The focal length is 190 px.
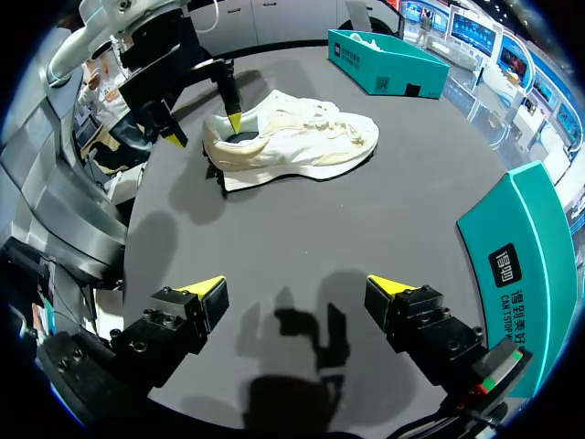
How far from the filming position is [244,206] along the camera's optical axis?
11.70 inches

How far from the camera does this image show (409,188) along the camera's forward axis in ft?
0.944

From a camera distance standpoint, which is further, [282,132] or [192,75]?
[282,132]

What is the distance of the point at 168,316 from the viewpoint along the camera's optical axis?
0.058 meters

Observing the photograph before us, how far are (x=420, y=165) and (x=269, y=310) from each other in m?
0.360

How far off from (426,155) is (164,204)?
1.760 ft

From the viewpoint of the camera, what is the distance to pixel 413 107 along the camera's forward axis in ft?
1.356

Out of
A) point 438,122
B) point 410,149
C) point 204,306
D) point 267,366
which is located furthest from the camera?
point 438,122

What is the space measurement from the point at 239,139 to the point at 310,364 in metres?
0.342

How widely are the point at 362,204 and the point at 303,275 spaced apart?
5.41 inches

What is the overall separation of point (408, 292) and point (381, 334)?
0.564 ft

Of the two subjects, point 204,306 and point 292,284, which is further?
point 292,284

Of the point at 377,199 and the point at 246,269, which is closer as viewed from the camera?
the point at 246,269

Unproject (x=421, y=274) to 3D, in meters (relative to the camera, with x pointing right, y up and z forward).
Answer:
(0.179, -0.090, 0.219)

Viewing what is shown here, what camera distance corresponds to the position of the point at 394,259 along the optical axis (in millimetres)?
236

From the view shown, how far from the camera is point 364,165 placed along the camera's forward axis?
0.317 metres

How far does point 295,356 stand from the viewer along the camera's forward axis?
188 millimetres

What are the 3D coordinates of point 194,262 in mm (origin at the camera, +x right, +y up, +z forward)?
(-151, -78, 257)

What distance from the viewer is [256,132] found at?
0.302 m

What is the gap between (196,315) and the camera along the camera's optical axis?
0.226 ft

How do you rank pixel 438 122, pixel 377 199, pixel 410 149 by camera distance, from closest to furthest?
1. pixel 377 199
2. pixel 410 149
3. pixel 438 122

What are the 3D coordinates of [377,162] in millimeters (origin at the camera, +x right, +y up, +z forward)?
(150, 88, 319)

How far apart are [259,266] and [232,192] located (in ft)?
0.443
